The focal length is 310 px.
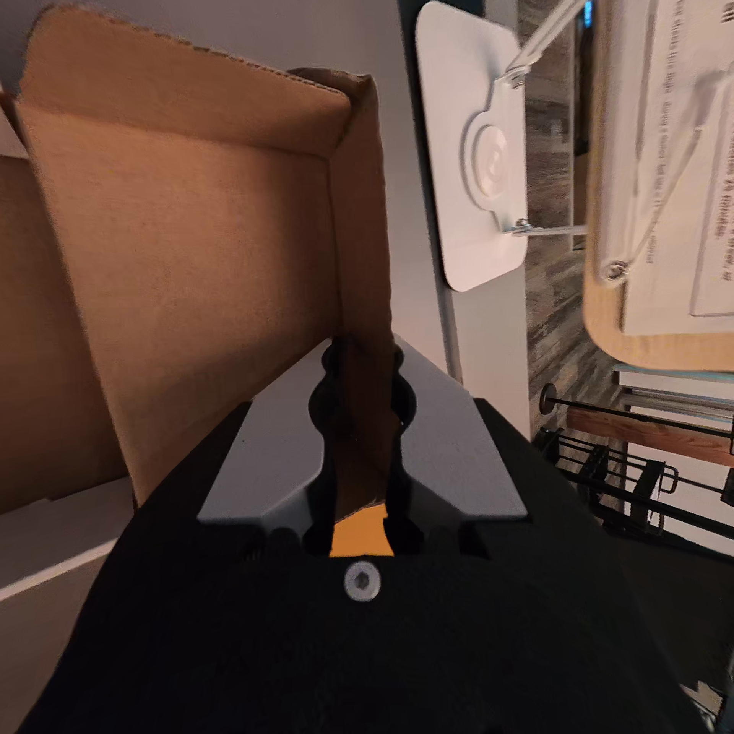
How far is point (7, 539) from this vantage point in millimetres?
125

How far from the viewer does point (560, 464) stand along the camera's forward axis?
2.501m

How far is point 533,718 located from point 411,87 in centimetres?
33.5

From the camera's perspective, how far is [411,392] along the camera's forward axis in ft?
0.321

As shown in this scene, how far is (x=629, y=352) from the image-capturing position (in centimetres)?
21.9

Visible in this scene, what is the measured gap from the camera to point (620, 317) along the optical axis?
0.211 metres

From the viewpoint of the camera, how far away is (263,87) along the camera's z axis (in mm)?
96

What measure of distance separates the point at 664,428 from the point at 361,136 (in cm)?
303.8

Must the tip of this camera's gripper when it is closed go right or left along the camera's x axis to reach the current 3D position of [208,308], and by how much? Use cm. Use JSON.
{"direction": "left", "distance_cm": 5.9}

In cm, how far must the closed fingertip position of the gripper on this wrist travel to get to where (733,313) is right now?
22.1

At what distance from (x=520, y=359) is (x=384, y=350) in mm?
374

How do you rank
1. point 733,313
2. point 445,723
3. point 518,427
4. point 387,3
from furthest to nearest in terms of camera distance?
point 518,427
point 387,3
point 733,313
point 445,723

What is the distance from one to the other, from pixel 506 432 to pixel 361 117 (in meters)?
0.119

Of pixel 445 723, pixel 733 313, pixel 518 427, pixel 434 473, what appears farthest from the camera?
pixel 518 427

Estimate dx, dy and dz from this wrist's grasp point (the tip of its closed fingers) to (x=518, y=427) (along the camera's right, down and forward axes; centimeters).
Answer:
(22.9, 10.4, 31.0)

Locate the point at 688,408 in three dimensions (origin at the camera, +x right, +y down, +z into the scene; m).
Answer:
(3.553, 0.454, 3.401)

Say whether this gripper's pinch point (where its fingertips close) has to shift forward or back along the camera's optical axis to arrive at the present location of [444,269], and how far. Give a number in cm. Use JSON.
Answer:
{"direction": "forward", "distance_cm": 14.4}

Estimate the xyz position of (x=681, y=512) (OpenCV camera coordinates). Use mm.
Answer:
(1372, 633, 1344)

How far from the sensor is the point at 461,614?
4.6cm

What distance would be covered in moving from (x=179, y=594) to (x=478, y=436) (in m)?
0.071

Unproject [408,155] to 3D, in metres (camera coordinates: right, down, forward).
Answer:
(0.034, -0.172, 0.251)

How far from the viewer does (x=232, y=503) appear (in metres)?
0.066

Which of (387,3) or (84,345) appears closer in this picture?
(84,345)

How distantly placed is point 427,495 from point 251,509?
38 millimetres

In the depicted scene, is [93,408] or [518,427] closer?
[93,408]

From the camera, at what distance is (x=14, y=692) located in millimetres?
148

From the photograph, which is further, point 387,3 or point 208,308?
point 387,3
